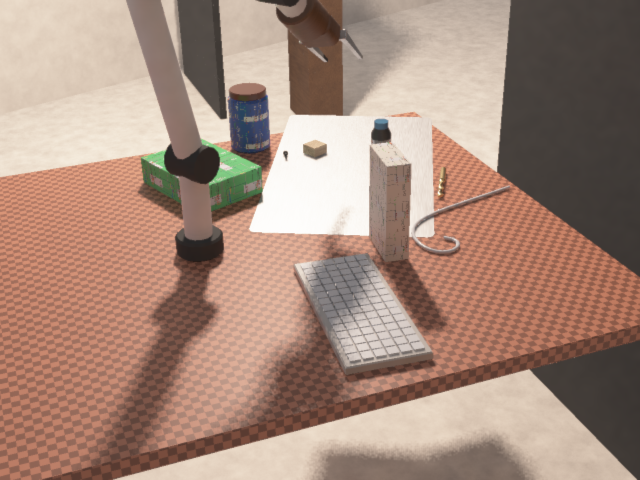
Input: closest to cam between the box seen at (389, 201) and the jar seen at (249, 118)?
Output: The box.
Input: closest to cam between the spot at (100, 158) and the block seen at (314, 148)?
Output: The block seen at (314, 148).
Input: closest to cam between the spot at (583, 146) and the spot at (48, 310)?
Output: The spot at (48, 310).
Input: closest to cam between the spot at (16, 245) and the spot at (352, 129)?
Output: The spot at (16, 245).
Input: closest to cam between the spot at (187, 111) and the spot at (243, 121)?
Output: The spot at (187, 111).
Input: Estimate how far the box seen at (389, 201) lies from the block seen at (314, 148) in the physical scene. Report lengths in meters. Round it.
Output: 0.5 meters.
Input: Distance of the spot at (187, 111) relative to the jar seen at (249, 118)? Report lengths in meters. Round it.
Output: 0.5 meters.
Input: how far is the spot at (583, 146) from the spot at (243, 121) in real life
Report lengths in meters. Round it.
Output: 0.7 meters.
